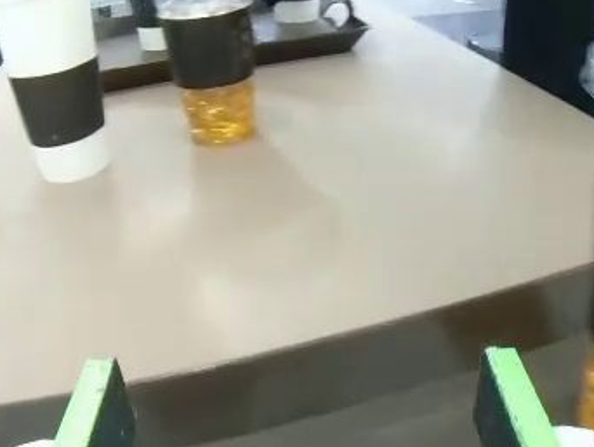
[request] The surface at <183, 320> is how far from the camera (inches)? Roughly is fine.
[reply] about 13 inches
[request] i need the depth for the surface at <136, 390>
Give it in inches. Roughly is fine.
[reply] about 10 inches
[request] From the camera, how far is the surface at <316, 407> (inches)? Roughly is fine.
[reply] about 10 inches
[request] Need to know the nearer one: the surface at <212, 395> or the surface at <212, 247>.
[reply] the surface at <212, 395>
[request] Tell me the distance between the camera and the surface at <129, 272>. Give it in inches. Roughly is fine.
[reply] about 15 inches
[request] Tell me the distance between the camera and the surface at <216, 181>. Give it in inches. Roughly is fine.
[reply] about 18 inches
